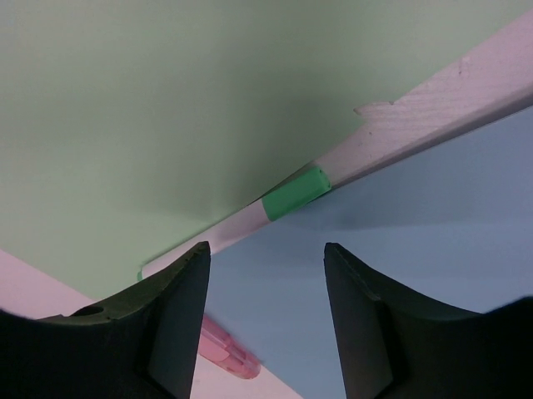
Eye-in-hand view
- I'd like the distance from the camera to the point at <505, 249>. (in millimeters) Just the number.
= 161
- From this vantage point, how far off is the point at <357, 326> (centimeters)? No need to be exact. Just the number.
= 10
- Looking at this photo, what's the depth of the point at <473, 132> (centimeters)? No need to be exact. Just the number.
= 13
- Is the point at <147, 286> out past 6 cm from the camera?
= yes
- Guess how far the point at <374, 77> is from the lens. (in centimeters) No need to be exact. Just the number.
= 12
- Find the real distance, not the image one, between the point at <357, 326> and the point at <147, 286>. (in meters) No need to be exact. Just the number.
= 0.06
